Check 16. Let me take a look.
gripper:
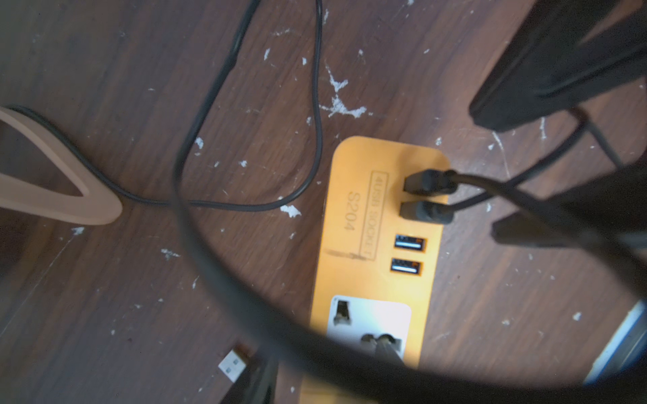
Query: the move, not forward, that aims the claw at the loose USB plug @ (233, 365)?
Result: left: 5.1 cm and down: 4.2 cm
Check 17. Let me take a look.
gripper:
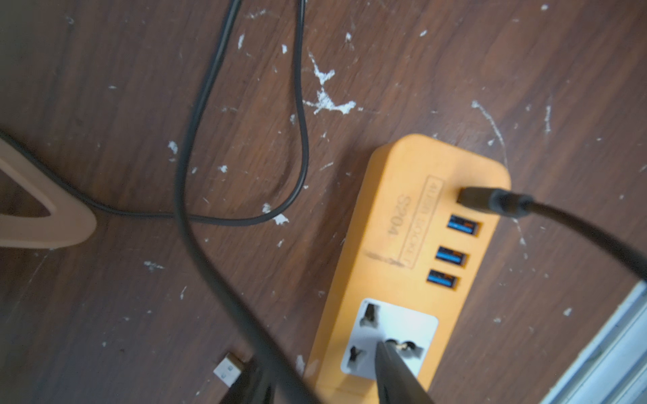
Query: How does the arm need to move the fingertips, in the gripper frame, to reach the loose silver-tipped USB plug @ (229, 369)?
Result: left: 5.2 cm, down: 4.2 cm and forward: 1.3 cm
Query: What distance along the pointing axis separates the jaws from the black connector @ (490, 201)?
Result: ~0.6 cm
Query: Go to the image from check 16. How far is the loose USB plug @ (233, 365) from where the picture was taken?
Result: ~12.8 cm
